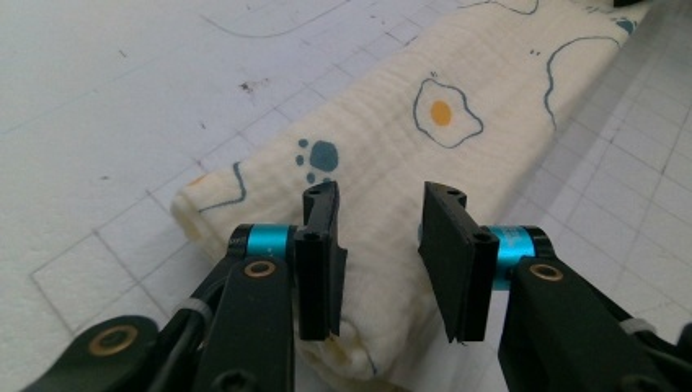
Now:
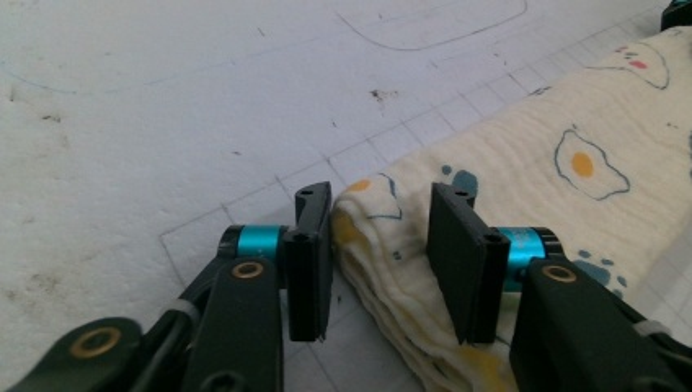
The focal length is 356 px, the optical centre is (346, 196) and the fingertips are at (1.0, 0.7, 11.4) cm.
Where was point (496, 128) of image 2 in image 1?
[355, 91]
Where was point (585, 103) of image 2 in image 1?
[446, 47]
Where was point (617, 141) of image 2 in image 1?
[478, 80]
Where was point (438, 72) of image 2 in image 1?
[311, 49]
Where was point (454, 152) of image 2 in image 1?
[311, 125]
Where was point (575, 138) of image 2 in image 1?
[434, 85]
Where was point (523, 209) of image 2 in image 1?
[382, 171]
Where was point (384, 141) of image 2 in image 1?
[256, 130]
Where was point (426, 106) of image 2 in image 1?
[299, 86]
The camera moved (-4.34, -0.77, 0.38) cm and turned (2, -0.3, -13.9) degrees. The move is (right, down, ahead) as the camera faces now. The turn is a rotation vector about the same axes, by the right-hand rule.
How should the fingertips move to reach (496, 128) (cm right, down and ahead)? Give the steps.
Same point in image 1: (355, 91)
Lens distortion: small
With the camera's turn undone = (355, 91) rotated by (-2, 0.3, 13.9) degrees = (380, 110)
Shift in x = 380 − 496 = -116 px
Pixels from centre = 380 − 346 = 34 px
Depth = (focal length × move right − pixels from centre × move ahead) / shift = (356 × (-4.34) − 34 × 0.38) / (-116) = (-1545.04 − 12.92) / (-116) = -1557.96 / (-116) = 13.4 cm
Right of the camera = (x − centre x) × depth / focal length = (496 − 346) × 13.4 / 356 = 5.6 cm
Down from the camera = (y − centre y) × depth / focal length = (128 − 196) × 13.4 / 356 = -2.6 cm
From the fingertips = (right, down, depth) − fingertips = (5.6, -2.6, 13.4) − (1.0, 0.7, 11.4) = (4.6, -3.3, 2.0) cm
Is that point where the fingertips would close? no
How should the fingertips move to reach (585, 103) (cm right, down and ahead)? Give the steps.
Same point in image 1: (446, 47)
Lens distortion: small
With the camera's turn undone = (446, 47) rotated by (-2, 0.3, 13.9) degrees = (478, 89)
Shift in x = 478 − 585 = -107 px
Pixels from centre = 478 − 346 = 132 px
Depth = (focal length × move right − pixels from centre × move ahead) / shift = (356 × (-4.34) − 132 × 0.38) / (-107) = (-1545.04 − 50.16) / (-107) = -1595.2 / (-107) = 14.9 cm
Right of the camera = (x − centre x) × depth / focal length = (585 − 346) × 14.9 / 356 = 10.0 cm
Down from the camera = (y − centre y) × depth / focal length = (103 − 196) × 14.9 / 356 = -3.9 cm
From the fingertips = (right, down, depth) − fingertips = (10.0, -3.9, 14.9) − (1.0, 0.7, 11.4) = (9.0, -4.6, 3.5) cm
Is that point where the fingertips would close? no
